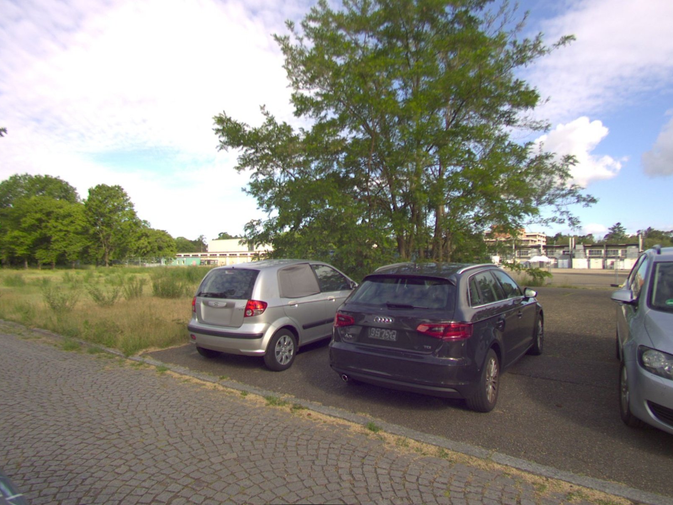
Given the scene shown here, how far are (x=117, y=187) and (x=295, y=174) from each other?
173ft

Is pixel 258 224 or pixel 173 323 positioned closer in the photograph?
pixel 173 323

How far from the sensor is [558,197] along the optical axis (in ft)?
49.2

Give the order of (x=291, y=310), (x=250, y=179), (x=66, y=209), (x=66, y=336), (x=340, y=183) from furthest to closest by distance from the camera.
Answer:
(x=66, y=209)
(x=340, y=183)
(x=250, y=179)
(x=66, y=336)
(x=291, y=310)

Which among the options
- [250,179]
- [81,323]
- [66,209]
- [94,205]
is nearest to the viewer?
[81,323]

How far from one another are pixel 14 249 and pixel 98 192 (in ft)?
59.0

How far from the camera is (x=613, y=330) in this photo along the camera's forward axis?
27.2 ft

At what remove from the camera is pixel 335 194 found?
31.9ft

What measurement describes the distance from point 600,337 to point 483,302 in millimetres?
4542

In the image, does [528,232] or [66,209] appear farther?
[66,209]

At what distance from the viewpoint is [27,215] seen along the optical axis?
61647 mm

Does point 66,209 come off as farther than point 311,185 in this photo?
Yes

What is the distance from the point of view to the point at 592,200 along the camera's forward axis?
1336cm

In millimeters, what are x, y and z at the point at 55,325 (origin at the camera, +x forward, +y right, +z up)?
(8814, -6123, -1541)

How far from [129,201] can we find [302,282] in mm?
58812

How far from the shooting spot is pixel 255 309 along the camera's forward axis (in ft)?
18.2

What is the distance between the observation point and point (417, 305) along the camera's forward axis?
4.09 meters

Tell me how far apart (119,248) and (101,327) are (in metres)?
51.1

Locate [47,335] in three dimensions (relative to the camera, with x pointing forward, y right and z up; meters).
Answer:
(8.50, -6.09, -1.69)

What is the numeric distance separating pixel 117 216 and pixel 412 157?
5285cm

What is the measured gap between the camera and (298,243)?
424 inches

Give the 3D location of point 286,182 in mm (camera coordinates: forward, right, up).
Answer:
(9382, -1145, 1544)

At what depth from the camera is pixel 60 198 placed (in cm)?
7572
